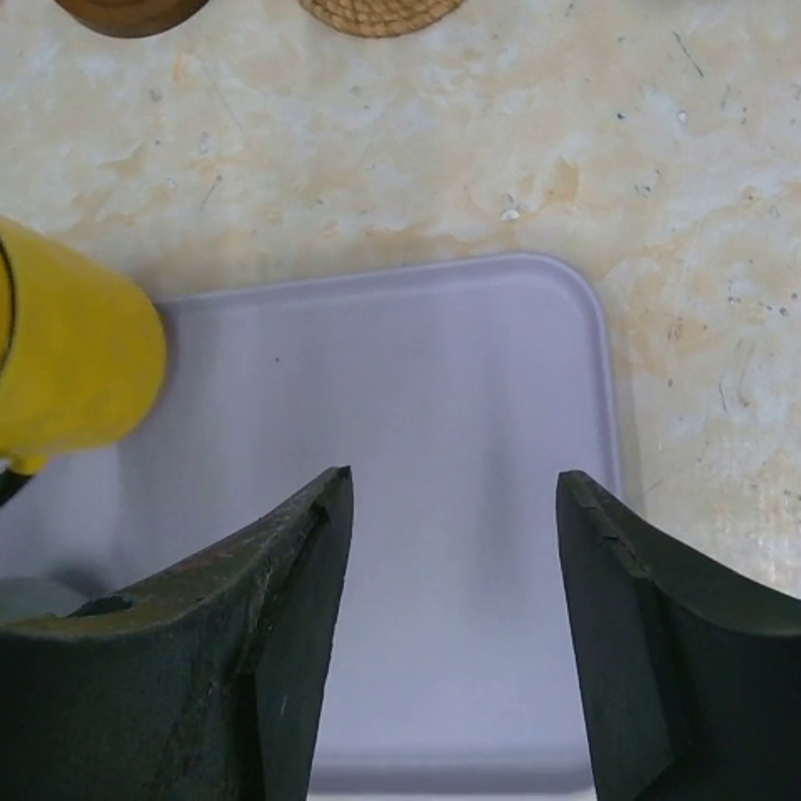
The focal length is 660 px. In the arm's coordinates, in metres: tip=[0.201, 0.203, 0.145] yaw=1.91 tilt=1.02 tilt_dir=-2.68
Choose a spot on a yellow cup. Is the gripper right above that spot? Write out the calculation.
Yellow cup: pixel (50, 341)
Spot straight below the gripper: (518, 495)
Error right in the image ≈ -0.144 m
Error up in the image ≈ 0.049 m
Image right, in the arm's axes = (cos(yaw), sin(yaw)) = (cos(1.91), sin(1.91)) = (-0.333, 0.943)
Image up, in the arm's axes = (-sin(yaw), cos(yaw)) = (-0.943, -0.333)
Move = error right · image right + error up · image up = -0.144 · (-0.333, 0.943) + 0.049 · (-0.943, -0.333) = (0.002, -0.152) m
New position = tip + move = (0.201, 0.203) + (0.002, -0.152) = (0.203, 0.051) m
Distance to move = √(0.002² + (-0.152)²) = 0.152 m
Lined up (within 0.02 m)? 0.152 ≥ 0.02, so no
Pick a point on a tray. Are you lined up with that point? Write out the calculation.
Tray: pixel (451, 382)
Spot straight below the gripper: (518, 495)
Error right in the image ≈ -0.029 m
Error up in the image ≈ 0.048 m
Image right, in the arm's axes = (cos(yaw), sin(yaw)) = (cos(1.91), sin(1.91)) = (-0.333, 0.943)
Image up, in the arm's axes = (-sin(yaw), cos(yaw)) = (-0.943, -0.333)
Move = error right · image right + error up · image up = -0.029 · (-0.333, 0.943) + 0.048 · (-0.943, -0.333) = (-0.036, -0.043) m
New position = tip + move = (0.201, 0.203) + (-0.036, -0.043) = (0.165, 0.160) m
Distance to move = √((-0.036)² + (-0.043)²) = 0.056 m
Lined up (within 0.02 m)? 0.056 ≥ 0.02, so no
